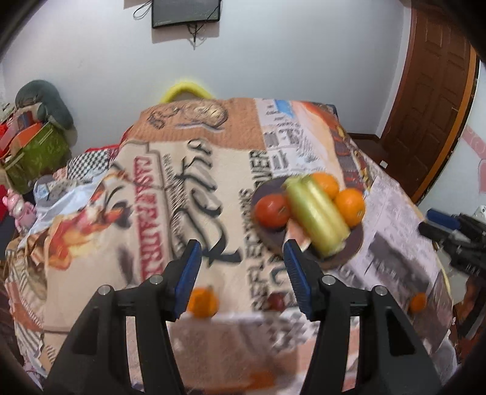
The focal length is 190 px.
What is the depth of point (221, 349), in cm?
15.2
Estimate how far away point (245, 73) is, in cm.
106.2
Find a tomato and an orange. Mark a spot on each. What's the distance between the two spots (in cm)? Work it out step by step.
Tomato: pixel (272, 213), depth ≈ 23.6 cm
Orange: pixel (350, 203), depth ≈ 24.7 cm
Gap in the image plane ≈ 12.3 cm
Depth gap = 24.7 - 23.6 = 1.1 cm
Straight-line distance = √(gap in the image plane² + depth gap²) = √(12.3² + 1.1²) = 12.3 cm
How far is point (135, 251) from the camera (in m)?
0.213
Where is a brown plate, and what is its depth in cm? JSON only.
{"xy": [272, 239], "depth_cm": 23.4}
